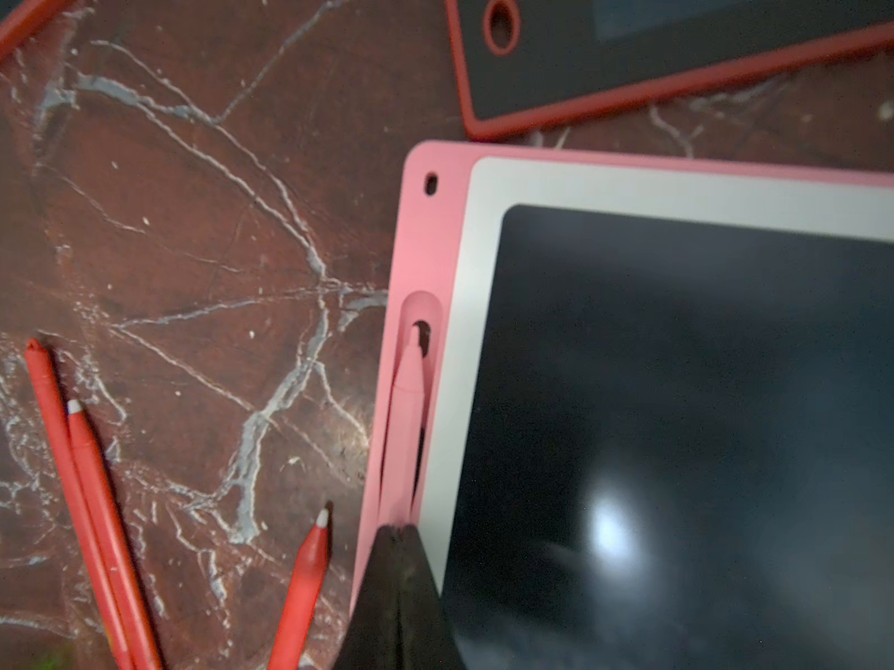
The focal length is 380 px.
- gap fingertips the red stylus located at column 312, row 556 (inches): 1
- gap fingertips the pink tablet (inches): 3
